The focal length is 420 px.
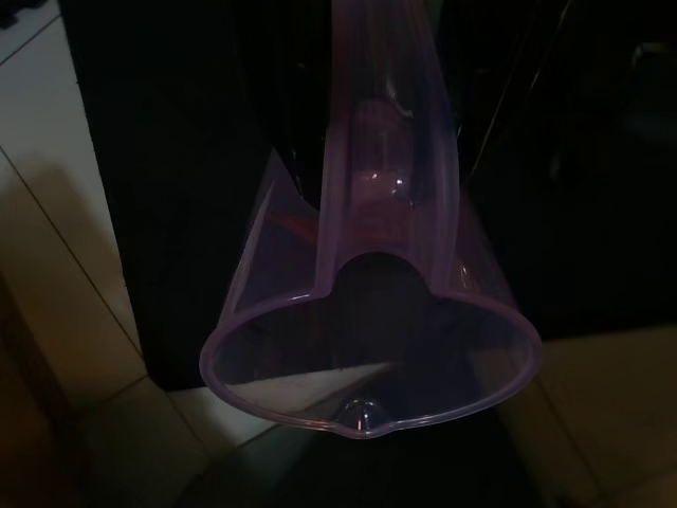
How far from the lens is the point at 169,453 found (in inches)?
31.86

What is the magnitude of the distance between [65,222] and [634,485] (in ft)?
3.668

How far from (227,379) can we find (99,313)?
0.749 metres

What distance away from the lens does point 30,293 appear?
2.485 ft

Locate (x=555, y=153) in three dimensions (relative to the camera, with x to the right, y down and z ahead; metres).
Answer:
(0.318, -0.158, 0.604)

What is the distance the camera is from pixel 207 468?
79.6 cm

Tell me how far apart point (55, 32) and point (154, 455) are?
77.9 centimetres

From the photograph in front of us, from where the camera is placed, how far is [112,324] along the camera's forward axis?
749 mm

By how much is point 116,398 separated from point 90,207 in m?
0.367

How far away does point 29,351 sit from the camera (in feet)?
2.417

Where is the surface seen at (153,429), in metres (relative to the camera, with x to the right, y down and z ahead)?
(-0.359, 0.325, 0.802)

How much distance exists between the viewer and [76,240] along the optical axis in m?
0.720

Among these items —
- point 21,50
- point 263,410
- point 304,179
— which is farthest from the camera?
point 21,50

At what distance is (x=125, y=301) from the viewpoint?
2.405 ft

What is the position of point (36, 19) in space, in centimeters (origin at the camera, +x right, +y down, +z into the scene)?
(-49.4, -39.7, 67.2)

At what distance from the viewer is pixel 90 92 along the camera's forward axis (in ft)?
2.211

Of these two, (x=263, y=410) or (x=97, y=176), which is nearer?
(x=263, y=410)

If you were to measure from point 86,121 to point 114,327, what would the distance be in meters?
0.359

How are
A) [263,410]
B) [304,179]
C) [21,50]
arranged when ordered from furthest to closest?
1. [21,50]
2. [263,410]
3. [304,179]

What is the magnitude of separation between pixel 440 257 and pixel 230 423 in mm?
789

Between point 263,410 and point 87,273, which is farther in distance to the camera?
point 87,273

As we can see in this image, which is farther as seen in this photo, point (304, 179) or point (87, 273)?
point (87, 273)

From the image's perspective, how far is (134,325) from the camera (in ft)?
2.437
